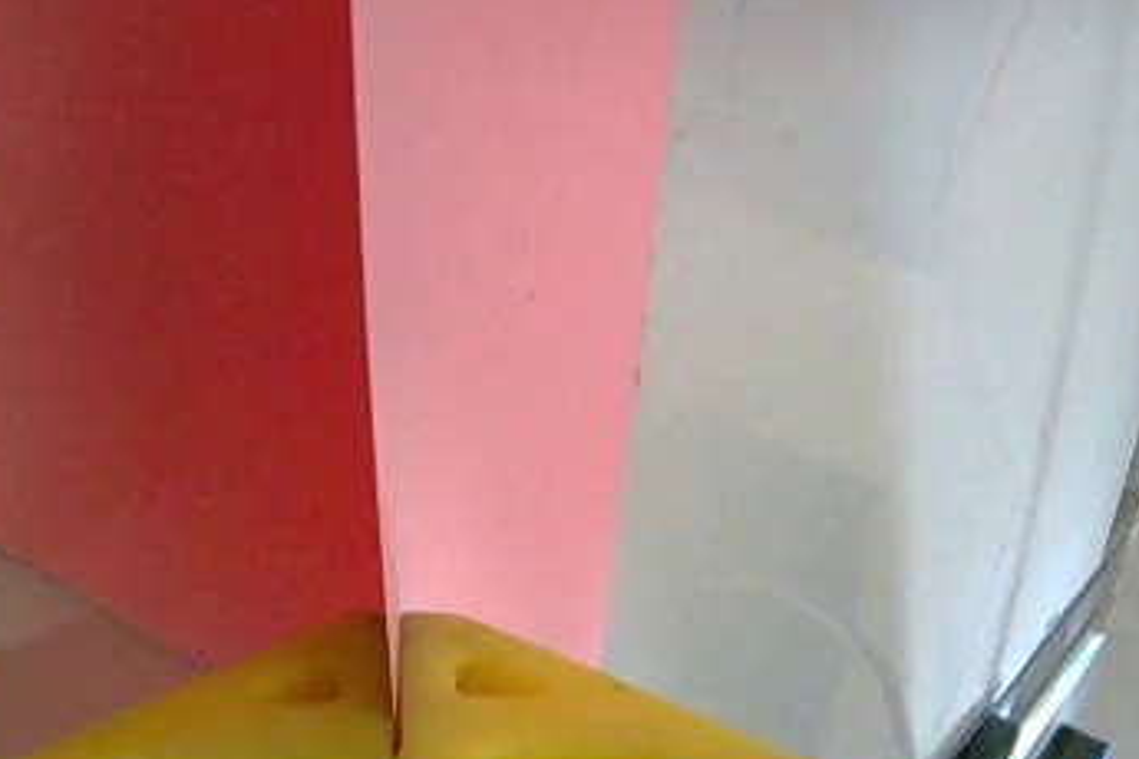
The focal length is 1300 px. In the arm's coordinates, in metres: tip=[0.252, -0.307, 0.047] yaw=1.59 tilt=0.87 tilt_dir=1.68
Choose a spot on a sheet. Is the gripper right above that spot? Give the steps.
Sheet: pixel (311, 4)
Going straight down, the gripper lands at: (125, 519)
Error right in the picture ≈ -0.002 m
Error up in the picture ≈ 0.049 m
Picture right, in the arm's axes = (cos(yaw), sin(yaw)) = (cos(1.59), sin(1.59)) = (-0.019, 1.000)
Picture up, in the arm's axes = (-sin(yaw), cos(yaw)) = (-1.000, -0.019)
Move = error right × picture right + error up × picture up = -0.002 × (-0.019, 1.000) + 0.049 × (-1.000, -0.019) = (-0.049, -0.003) m
New position = tip + move = (0.252, -0.307) + (-0.049, -0.003) = (0.203, -0.310) m
Distance to move = √((-0.049)² + (-0.003)²) = 0.049 m
Lined up (within 0.02 m)? 0.049 ≥ 0.02, so no
